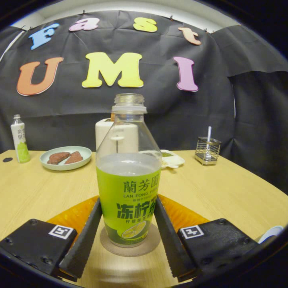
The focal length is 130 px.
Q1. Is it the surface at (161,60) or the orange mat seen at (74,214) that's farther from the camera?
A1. The surface at (161,60)

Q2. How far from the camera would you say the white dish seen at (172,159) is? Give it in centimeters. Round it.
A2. Approx. 45 centimeters

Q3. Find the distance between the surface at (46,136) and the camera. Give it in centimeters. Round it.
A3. Approx. 53 centimeters

